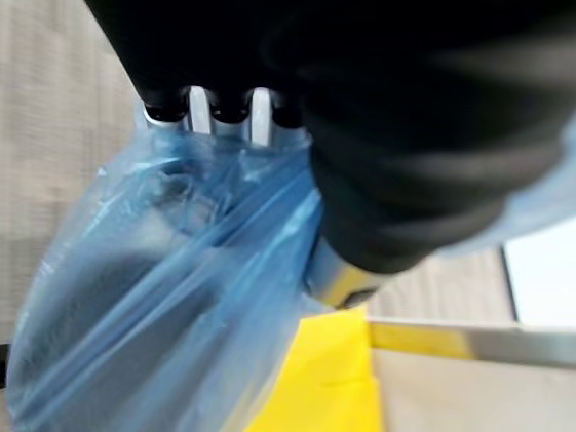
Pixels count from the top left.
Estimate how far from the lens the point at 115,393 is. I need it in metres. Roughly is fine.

It's 0.10 m away.

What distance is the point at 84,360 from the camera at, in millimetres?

I'd say 94 mm.

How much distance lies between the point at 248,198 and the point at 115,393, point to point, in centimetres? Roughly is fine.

Best guess: 7 cm.

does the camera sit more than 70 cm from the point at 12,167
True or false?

false

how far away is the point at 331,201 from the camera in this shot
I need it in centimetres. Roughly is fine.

I'd say 7 cm.

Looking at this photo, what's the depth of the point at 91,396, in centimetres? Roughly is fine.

Maybe 9 cm.

